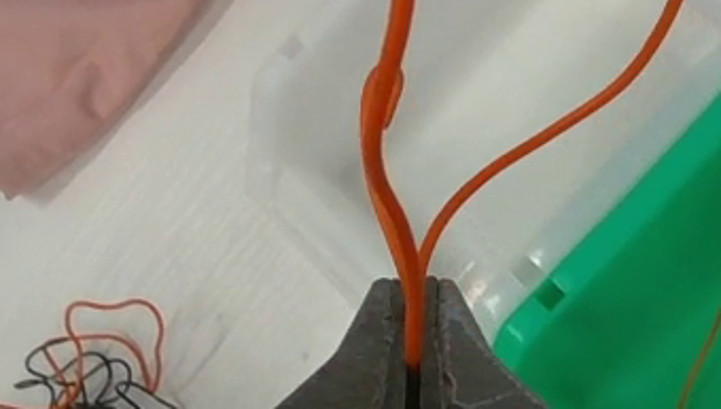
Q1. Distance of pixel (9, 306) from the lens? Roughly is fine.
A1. Roughly 17 inches.

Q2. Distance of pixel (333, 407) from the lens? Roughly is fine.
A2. Roughly 4 inches.

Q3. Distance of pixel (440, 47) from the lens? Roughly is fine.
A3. Roughly 14 inches.

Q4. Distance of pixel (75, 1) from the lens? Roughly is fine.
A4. Roughly 17 inches.

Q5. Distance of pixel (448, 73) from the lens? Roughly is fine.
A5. Roughly 15 inches.

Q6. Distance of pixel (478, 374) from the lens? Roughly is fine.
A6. Roughly 4 inches.

